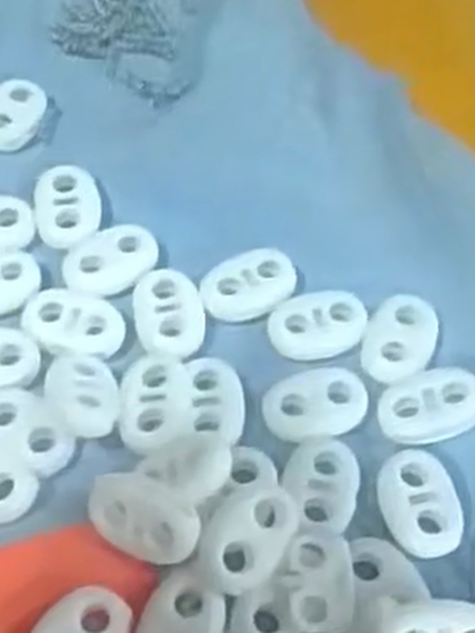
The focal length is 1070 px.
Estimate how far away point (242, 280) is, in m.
0.237
